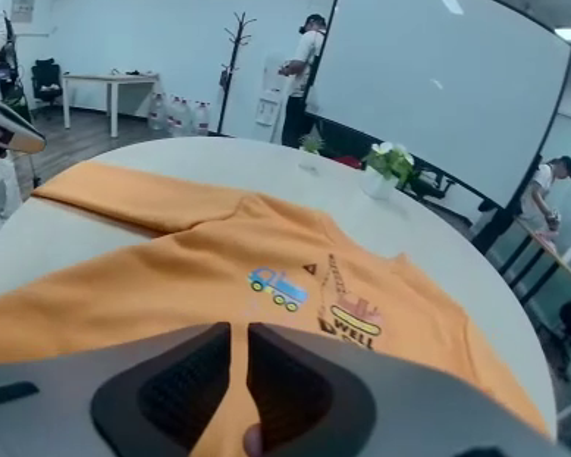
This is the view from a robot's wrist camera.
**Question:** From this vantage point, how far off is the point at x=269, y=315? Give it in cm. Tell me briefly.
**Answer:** Close to 19.5 cm.

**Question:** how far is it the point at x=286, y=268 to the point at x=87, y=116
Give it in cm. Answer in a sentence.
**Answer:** It comes to 418.4 cm.

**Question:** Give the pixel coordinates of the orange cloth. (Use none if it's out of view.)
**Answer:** x=203, y=257

